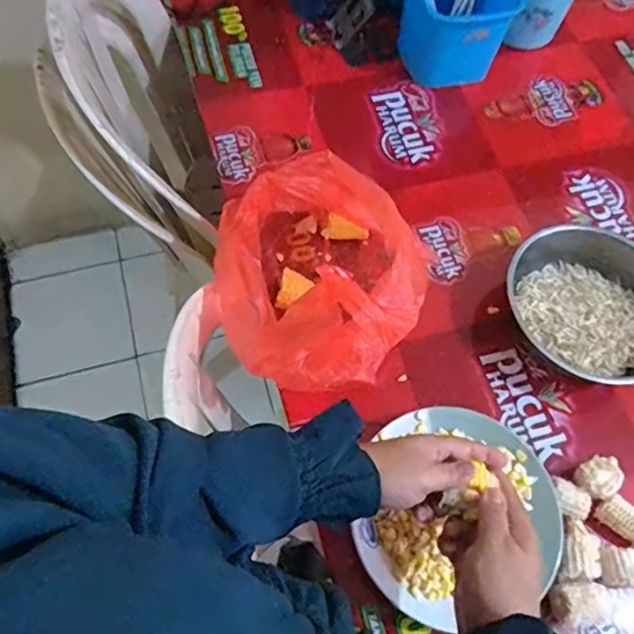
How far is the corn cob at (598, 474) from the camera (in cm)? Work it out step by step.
Edge pixels: (572, 477), (625, 477)
Actual size: about 5.5 cm
Apparent size = 625 - 572 = 53 px
Focal length: about 560 px
Depth = focal length * actual size / apparent size = 560 * 5.5 / 53 = 58.1 cm
